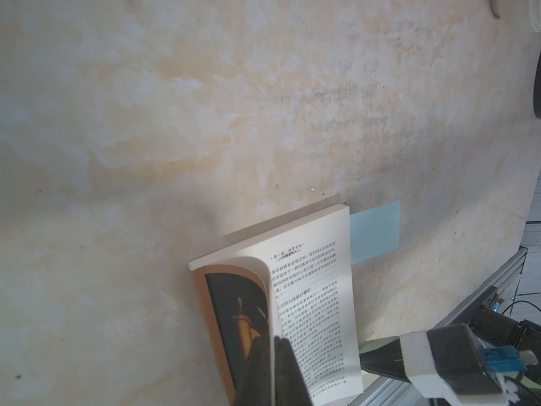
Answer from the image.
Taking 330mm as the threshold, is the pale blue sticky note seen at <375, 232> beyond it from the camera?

no

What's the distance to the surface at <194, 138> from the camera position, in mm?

141mm

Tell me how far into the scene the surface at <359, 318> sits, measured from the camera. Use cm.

27.7cm

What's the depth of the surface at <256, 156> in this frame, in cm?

16.6cm

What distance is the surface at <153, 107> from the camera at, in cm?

12.7cm

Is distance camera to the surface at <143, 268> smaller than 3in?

no

